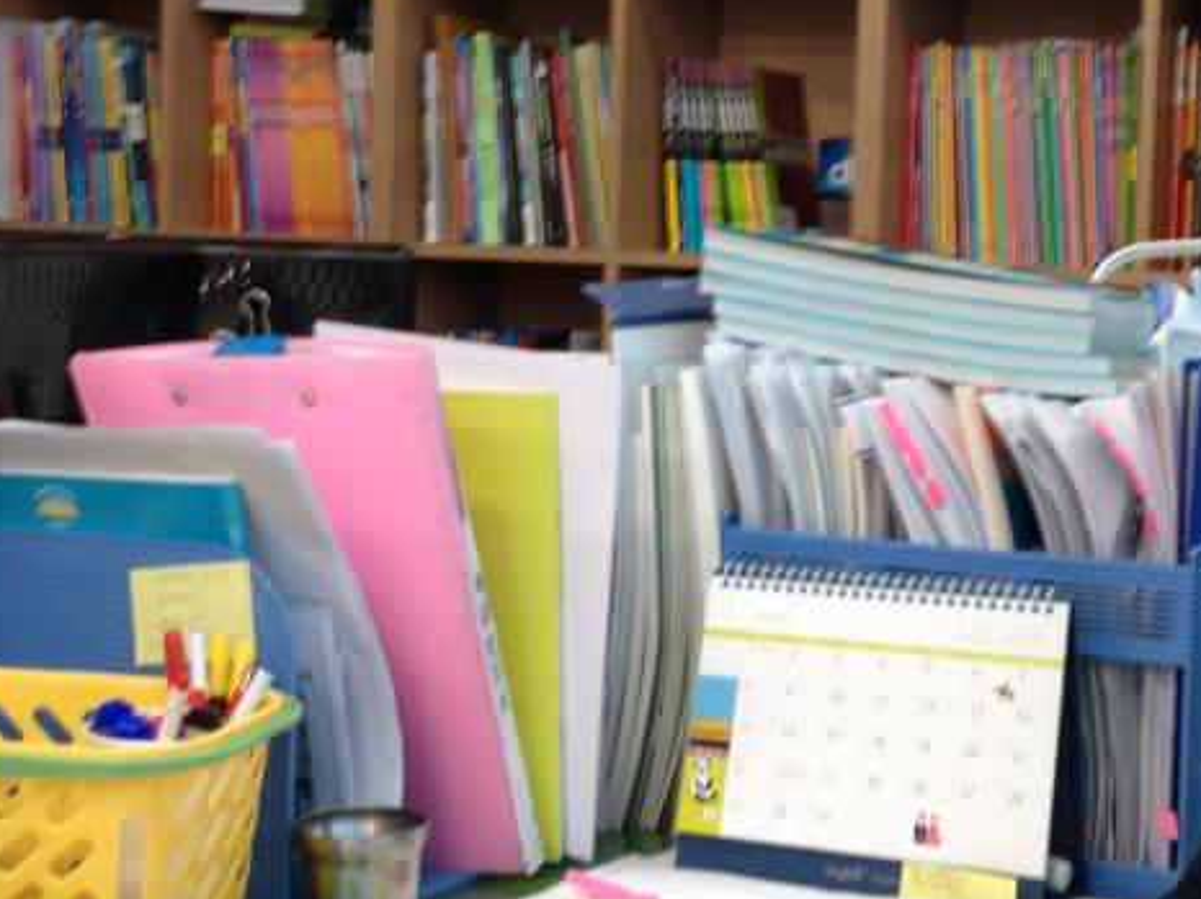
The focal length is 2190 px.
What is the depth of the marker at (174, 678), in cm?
115.6
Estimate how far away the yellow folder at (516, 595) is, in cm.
141.5
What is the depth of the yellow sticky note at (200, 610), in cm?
124.4
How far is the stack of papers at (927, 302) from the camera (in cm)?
147.5
